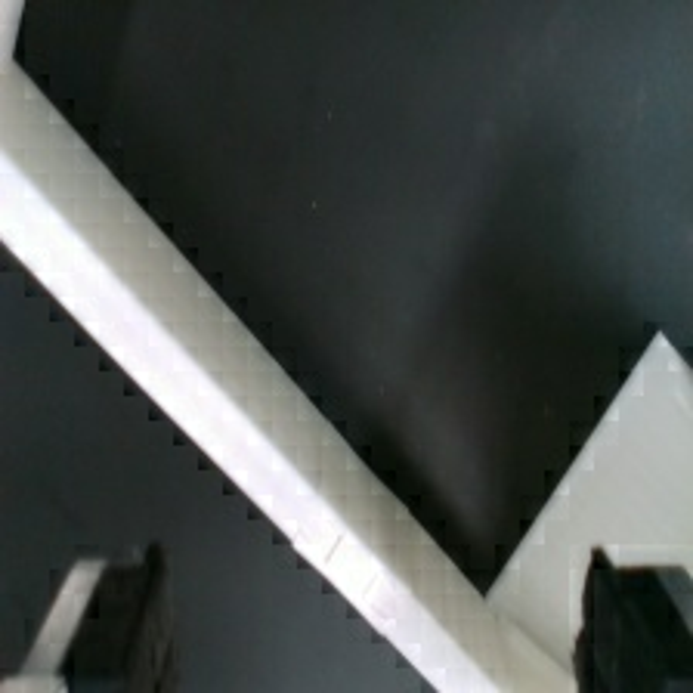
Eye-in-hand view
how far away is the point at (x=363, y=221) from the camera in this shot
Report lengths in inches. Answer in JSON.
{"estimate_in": 7.9}

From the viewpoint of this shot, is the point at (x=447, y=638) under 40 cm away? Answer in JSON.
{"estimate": true}

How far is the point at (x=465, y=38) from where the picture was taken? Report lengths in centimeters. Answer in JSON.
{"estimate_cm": 17.8}

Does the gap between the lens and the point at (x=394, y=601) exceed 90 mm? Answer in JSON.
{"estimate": true}

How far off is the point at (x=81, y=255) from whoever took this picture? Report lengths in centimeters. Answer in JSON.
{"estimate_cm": 17.9}

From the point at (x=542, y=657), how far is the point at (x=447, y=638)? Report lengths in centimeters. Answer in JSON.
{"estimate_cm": 6.7}

